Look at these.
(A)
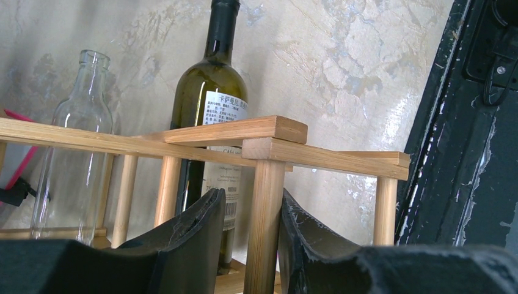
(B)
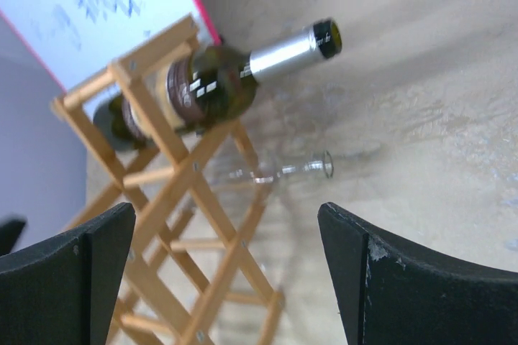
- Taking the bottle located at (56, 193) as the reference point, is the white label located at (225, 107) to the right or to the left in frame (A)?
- right
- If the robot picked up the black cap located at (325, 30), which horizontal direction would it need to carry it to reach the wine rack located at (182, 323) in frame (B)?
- left
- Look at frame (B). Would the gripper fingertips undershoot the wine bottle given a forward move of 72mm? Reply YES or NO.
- YES
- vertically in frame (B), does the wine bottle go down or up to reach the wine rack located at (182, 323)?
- down
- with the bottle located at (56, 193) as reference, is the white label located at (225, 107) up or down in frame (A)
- up
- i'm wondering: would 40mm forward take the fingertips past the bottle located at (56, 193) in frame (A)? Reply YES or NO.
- NO
